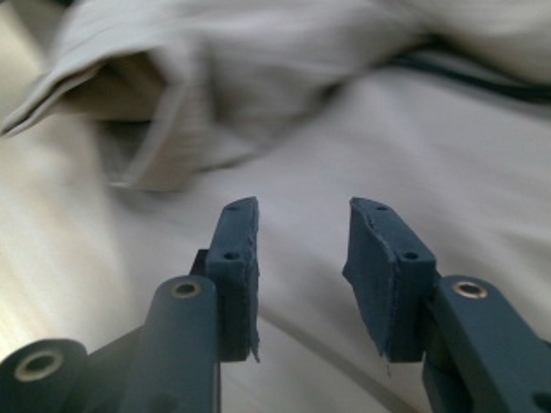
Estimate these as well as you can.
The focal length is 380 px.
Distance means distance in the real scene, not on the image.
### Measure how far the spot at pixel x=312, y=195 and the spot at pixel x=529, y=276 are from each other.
Around 94 mm

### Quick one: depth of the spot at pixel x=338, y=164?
Around 186 mm

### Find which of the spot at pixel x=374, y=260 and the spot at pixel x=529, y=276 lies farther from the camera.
The spot at pixel x=529, y=276

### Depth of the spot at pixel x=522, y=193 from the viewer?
Around 168 mm

